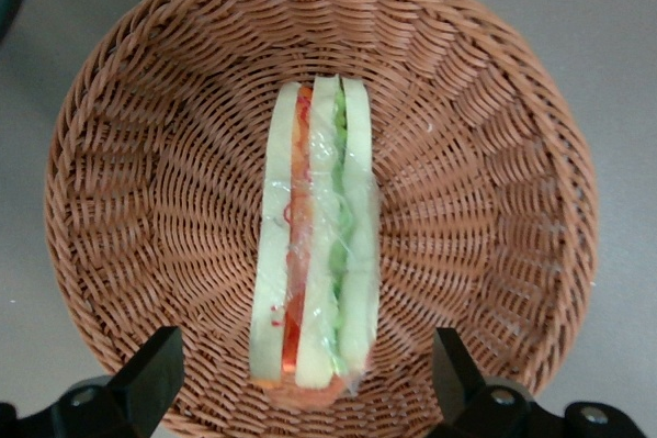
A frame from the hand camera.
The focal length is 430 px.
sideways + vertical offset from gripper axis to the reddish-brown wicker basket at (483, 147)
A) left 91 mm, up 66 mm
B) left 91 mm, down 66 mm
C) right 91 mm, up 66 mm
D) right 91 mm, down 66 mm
C
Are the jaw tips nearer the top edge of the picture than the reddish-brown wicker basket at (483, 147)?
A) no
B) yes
A
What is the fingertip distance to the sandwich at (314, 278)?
21 mm
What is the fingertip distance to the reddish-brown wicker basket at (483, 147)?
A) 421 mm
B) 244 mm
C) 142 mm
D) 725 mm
C
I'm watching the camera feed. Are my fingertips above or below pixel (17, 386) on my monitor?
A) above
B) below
A
